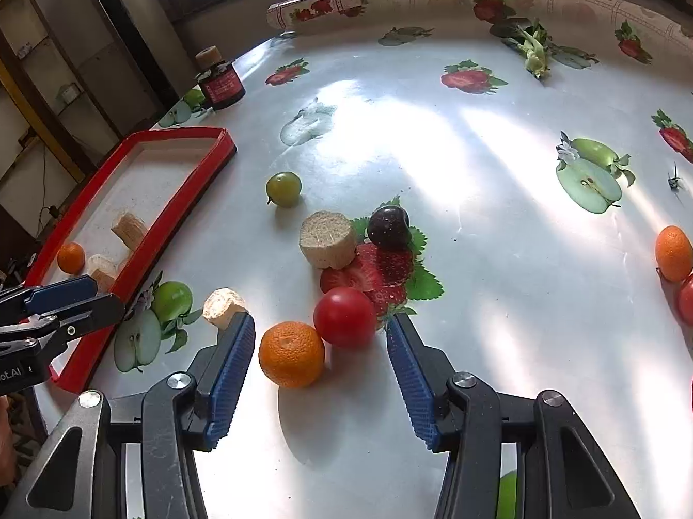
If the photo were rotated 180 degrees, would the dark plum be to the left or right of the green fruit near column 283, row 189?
left
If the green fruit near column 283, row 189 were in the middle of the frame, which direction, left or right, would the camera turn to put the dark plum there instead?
right
